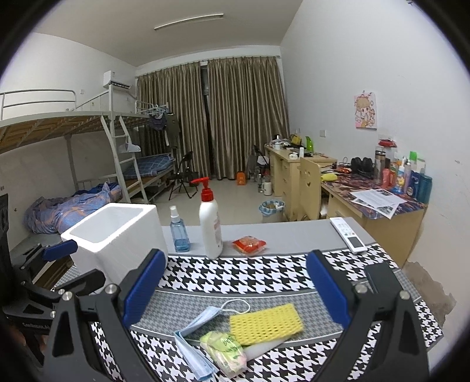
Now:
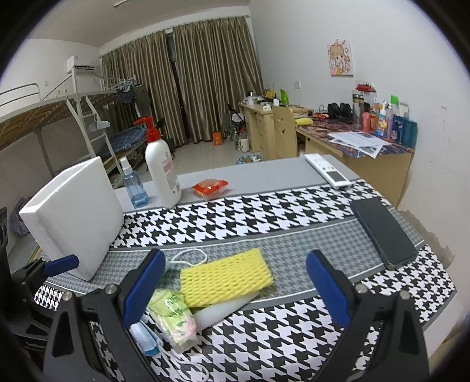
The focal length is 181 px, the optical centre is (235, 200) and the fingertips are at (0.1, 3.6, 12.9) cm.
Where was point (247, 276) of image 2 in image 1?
[285, 324]
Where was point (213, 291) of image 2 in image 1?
[259, 334]
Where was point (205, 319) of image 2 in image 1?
[250, 354]
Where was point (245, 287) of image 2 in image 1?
[283, 332]
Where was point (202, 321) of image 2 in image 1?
[249, 355]
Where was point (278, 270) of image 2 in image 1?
[305, 320]
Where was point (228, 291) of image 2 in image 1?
[270, 335]
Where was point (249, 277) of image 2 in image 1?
[287, 325]
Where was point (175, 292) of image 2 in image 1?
[228, 333]
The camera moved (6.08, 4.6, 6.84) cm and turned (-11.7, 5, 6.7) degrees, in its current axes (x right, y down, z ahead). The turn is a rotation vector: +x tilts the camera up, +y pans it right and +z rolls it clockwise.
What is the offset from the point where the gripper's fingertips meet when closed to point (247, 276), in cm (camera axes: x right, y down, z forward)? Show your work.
Match in image 1: (285, 324)
Lens distortion: too large to triangulate
Depth ≈ 18.9 cm
Right of the camera ≈ 1.4 cm
Down from the camera ≈ 8.5 cm
From the fingertips = (right, down, depth) - fingertips = (1.4, 8.5, 18.9) - (0.1, 3.6, 12.9) = (1.3, 4.9, 6.0) cm
If I closed now, would that point be between the fingertips? no
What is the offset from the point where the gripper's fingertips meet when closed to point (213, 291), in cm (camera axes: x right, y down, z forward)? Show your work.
Match in image 1: (259, 334)
Lens distortion: too large to triangulate
Depth ≈ 18.3 cm
Right of the camera ≈ -2.4 cm
Down from the camera ≈ 10.2 cm
From the fingertips = (right, down, depth) - fingertips = (-2.4, 10.2, 18.3) - (0.1, 3.6, 12.9) = (-2.5, 6.6, 5.4) cm
If I closed now, would that point be between the fingertips? no
